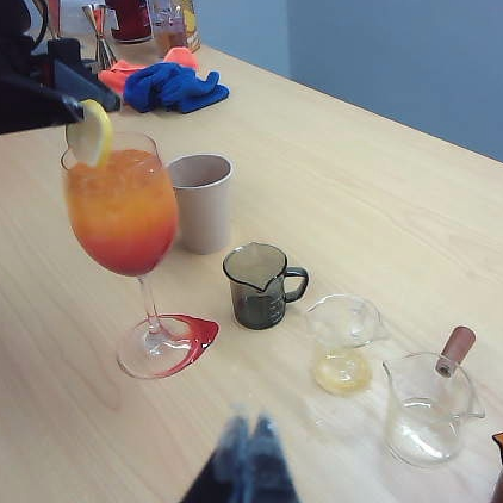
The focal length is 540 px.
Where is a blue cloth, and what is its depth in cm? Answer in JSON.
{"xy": [168, 85], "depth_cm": 90.1}
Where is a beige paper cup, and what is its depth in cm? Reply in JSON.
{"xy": [199, 175], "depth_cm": 61.0}
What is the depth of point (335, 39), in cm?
228.5
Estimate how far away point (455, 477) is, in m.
0.394
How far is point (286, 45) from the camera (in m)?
2.533
